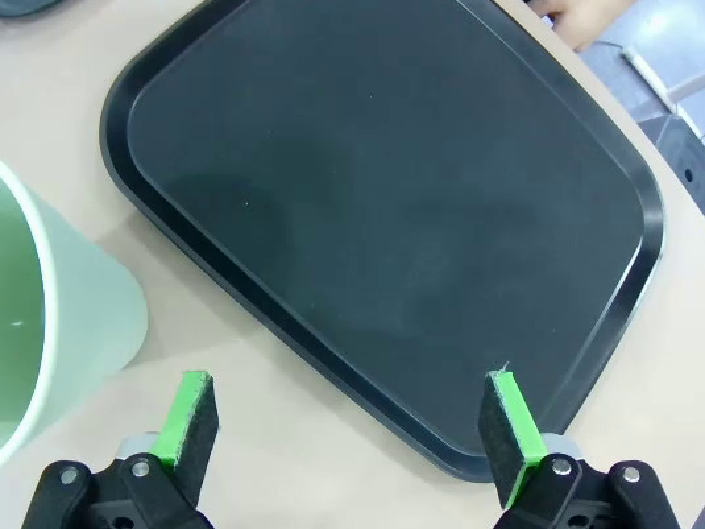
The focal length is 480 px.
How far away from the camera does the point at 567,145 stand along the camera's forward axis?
1.016ft

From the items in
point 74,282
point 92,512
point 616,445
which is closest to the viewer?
point 92,512

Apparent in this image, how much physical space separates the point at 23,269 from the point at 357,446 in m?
0.20

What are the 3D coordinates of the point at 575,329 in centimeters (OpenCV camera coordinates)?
(15.1, 4.4, 29.7)

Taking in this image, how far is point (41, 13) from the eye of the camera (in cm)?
24.1

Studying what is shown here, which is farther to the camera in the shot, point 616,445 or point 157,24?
point 616,445

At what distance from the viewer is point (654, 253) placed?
0.31 m

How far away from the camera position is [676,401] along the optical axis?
1.053 ft

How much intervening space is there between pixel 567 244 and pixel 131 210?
276 millimetres

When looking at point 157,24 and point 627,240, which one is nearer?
point 157,24

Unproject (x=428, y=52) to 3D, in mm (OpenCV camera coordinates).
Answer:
(51, -141, 293)

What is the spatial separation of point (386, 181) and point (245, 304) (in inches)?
4.26

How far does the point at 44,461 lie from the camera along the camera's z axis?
0.728ft

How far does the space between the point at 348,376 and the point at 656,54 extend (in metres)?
1.93

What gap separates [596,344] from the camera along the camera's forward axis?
296mm

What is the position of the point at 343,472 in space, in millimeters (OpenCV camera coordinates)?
(-6, 121, 259)

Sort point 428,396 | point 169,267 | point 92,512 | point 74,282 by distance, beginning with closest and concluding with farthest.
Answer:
1. point 92,512
2. point 74,282
3. point 169,267
4. point 428,396

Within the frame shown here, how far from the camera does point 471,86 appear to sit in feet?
0.97

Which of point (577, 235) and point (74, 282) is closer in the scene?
point (74, 282)

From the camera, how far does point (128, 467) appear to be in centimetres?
8.7

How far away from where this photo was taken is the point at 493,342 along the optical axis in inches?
11.13

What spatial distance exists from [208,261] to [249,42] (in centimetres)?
13.8

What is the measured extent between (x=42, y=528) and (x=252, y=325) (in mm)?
192
